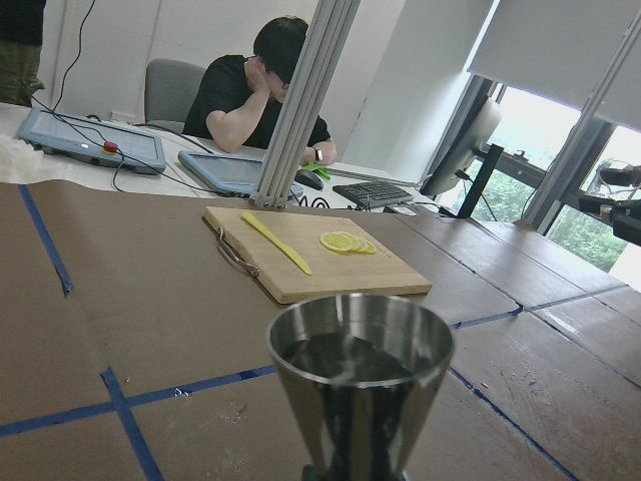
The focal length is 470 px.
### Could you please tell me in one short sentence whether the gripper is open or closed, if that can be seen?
The gripper's jaws aren't clearly visible, so I can't tell whether it is open or closed.

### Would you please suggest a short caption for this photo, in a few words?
Metal jigger before a cutting board with lemon slices

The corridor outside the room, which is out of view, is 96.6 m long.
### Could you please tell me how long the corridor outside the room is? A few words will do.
96.6 m long

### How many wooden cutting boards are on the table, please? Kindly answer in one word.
One

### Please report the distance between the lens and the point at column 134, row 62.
About 96.4 inches.

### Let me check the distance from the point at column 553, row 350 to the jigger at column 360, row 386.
approx 29.0 inches

